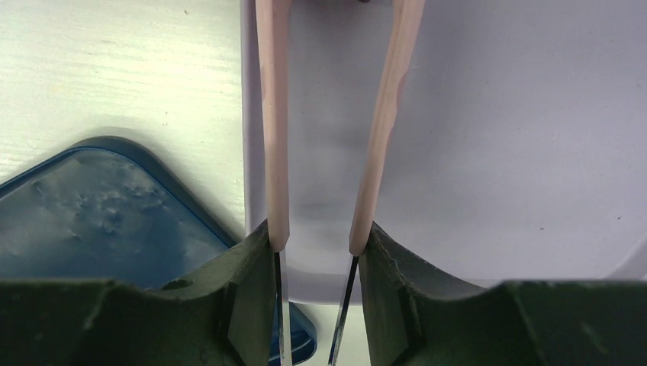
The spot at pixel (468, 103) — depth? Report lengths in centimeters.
Approximately 13.3 cm.
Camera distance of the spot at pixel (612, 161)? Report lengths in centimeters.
Approximately 15.1 cm.
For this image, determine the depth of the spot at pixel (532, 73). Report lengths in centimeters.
Approximately 12.7 cm.
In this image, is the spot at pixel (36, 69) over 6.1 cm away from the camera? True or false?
True.
